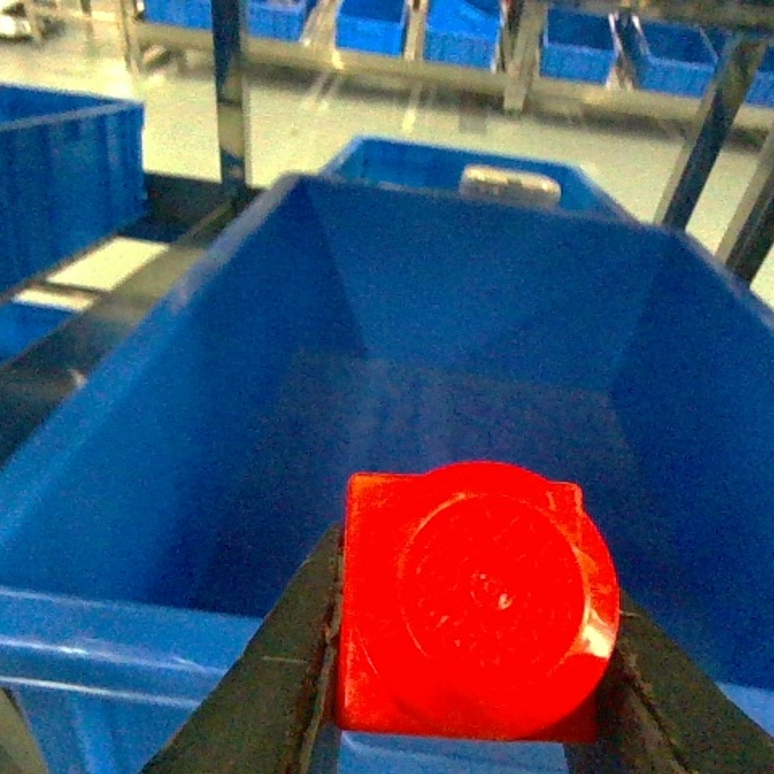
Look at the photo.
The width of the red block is 3.0 centimetres.
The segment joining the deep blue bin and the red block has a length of 13.0 centimetres.
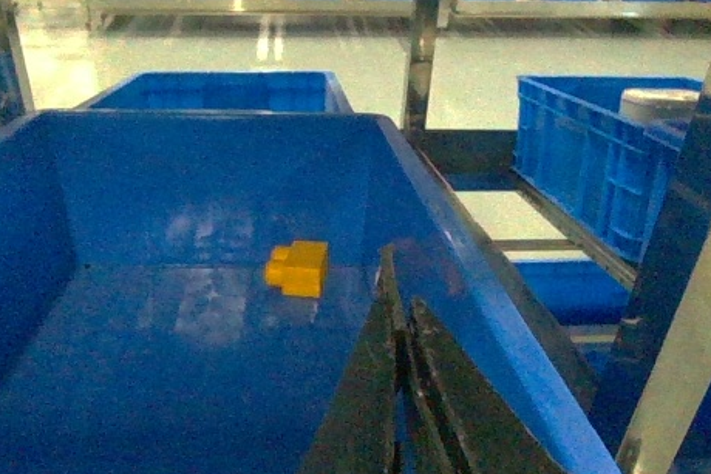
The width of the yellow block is 6.3 centimetres.
